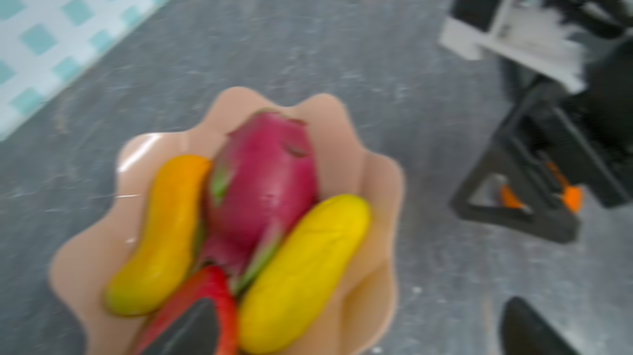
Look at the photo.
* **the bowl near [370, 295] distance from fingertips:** 145 mm
